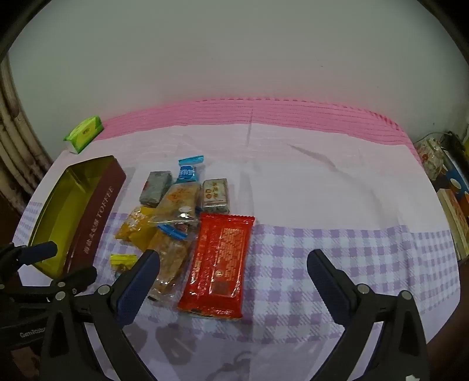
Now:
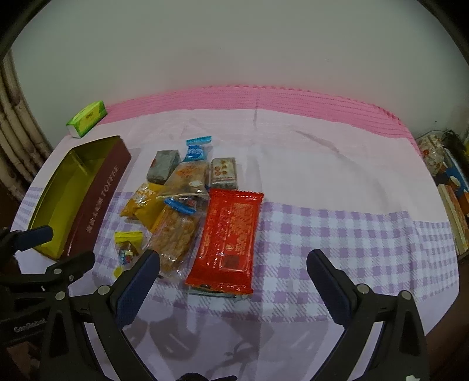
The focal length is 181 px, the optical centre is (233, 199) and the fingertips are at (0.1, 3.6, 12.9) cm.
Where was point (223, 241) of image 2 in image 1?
[213, 267]
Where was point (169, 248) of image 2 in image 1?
[161, 272]
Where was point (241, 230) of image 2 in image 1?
[231, 256]
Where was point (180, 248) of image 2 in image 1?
[172, 272]
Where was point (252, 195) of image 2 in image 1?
[243, 218]
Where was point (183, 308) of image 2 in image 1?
[177, 328]
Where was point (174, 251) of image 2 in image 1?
[167, 276]
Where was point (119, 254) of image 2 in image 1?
[115, 276]
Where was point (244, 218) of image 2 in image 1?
[234, 244]
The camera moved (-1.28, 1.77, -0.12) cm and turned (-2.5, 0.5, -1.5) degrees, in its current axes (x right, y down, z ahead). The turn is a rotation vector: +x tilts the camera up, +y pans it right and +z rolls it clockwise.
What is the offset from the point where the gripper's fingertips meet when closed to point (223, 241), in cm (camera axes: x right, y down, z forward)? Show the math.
In image 1: (213, 267)
Lens distortion: too large to triangulate
Estimated depth ≈ 16.9 cm
Right of the camera = (x - centre x) * depth / focal length = (223 - 233) * 16.9 / 181 = -0.9 cm
Down from the camera = (y - centre y) * depth / focal length = (241 - 199) * 16.9 / 181 = 3.9 cm
Offset = (right, down, depth) - fingertips = (-0.9, 3.9, 16.9) - (0.1, 3.6, 12.9) = (-1.0, 0.3, 4.0) cm
If I closed now, would that point be between the fingertips? no
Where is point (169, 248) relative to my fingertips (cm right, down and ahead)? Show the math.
In image 1: (161, 272)
Lens distortion: too large to triangulate
Estimated depth ≈ 17.2 cm
Right of the camera ≈ -6.6 cm
Down from the camera ≈ 4.9 cm
Offset = (right, down, depth) - fingertips = (-6.6, 4.9, 17.2) - (0.1, 3.6, 12.9) = (-6.7, 1.3, 4.3) cm
If I closed now, would that point be between the fingertips? no
